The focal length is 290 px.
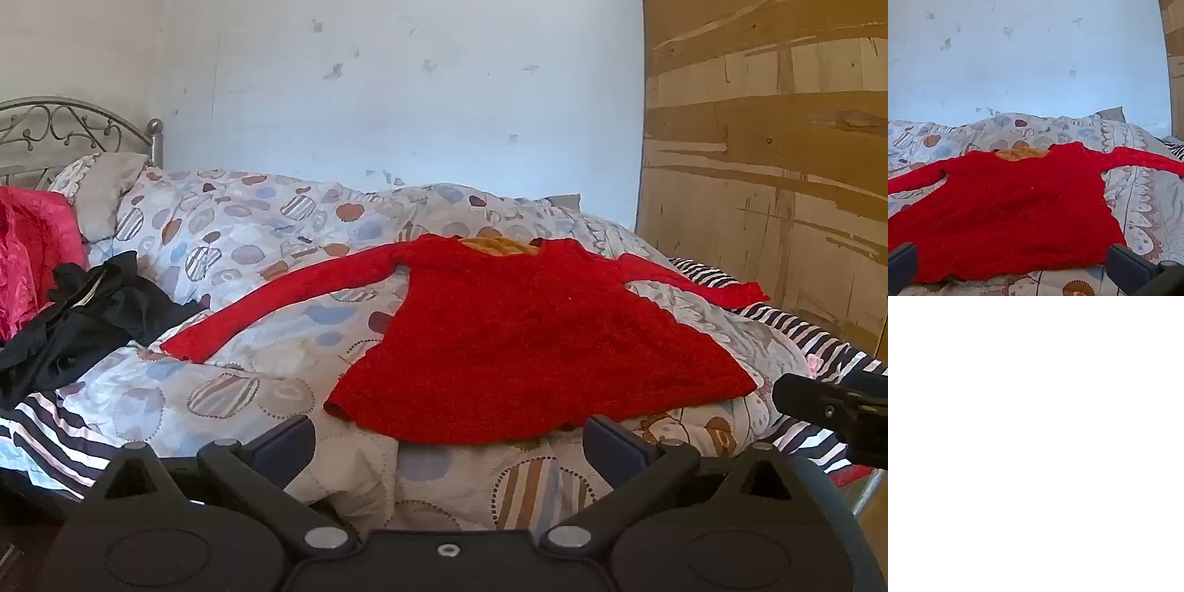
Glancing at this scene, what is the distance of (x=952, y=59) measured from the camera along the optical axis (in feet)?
5.663

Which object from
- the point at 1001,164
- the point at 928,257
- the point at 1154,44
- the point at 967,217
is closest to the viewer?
the point at 928,257

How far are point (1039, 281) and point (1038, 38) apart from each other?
1.596 metres

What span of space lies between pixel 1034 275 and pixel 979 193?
0.238 meters

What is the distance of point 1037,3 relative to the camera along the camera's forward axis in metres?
1.625

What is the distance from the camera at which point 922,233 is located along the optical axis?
1.266ft

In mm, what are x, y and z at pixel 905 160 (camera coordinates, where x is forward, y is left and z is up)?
(837, 398, -34)

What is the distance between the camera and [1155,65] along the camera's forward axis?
1607 millimetres

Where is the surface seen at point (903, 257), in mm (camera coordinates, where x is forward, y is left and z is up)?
(103, 53, -44)

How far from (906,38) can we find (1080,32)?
112.4 centimetres

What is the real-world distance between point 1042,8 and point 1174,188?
1481 mm

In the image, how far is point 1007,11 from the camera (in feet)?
5.407

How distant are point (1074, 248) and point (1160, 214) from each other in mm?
140

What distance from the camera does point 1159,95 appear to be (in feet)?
5.358

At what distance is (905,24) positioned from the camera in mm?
1711

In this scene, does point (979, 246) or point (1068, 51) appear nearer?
point (979, 246)

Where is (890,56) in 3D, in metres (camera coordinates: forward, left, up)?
(1.756, 0.975, 0.652)

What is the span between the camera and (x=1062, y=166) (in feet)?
2.082

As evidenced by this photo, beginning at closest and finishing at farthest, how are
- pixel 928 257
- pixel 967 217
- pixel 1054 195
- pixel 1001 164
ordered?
pixel 928 257
pixel 967 217
pixel 1054 195
pixel 1001 164

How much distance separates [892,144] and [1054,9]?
1.244m

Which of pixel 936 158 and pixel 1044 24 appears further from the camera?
pixel 1044 24

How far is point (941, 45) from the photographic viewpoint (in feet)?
5.633

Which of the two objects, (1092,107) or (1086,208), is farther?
(1092,107)
